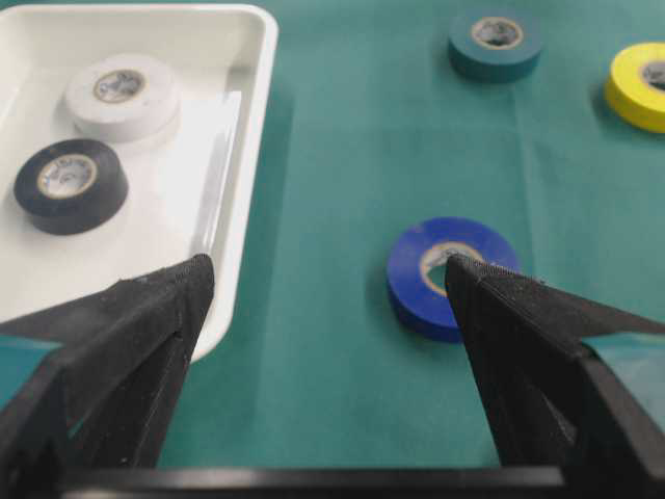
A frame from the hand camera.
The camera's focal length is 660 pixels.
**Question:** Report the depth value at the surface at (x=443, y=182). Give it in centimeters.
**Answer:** 44.1 cm

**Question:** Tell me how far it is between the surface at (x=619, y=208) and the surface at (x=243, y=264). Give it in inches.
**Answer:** 9.5 in

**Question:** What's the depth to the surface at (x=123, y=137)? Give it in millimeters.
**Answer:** 468 mm

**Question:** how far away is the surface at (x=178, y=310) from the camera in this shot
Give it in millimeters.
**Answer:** 139 mm

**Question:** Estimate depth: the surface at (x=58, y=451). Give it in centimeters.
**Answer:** 9.0 cm

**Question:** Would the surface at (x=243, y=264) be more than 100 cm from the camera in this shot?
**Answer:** no

